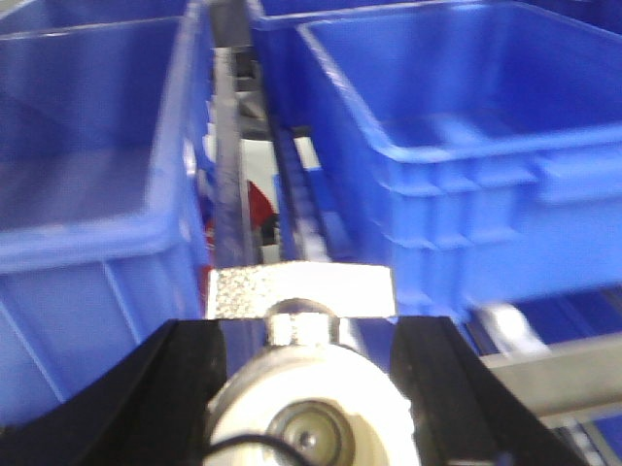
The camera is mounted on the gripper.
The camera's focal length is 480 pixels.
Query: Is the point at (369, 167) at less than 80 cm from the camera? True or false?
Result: true
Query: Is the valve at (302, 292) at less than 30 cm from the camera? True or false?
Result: true
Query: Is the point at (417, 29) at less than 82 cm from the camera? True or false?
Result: true
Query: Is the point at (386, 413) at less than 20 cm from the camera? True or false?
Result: true
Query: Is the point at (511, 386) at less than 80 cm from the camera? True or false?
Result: true
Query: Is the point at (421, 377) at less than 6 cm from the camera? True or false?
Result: false
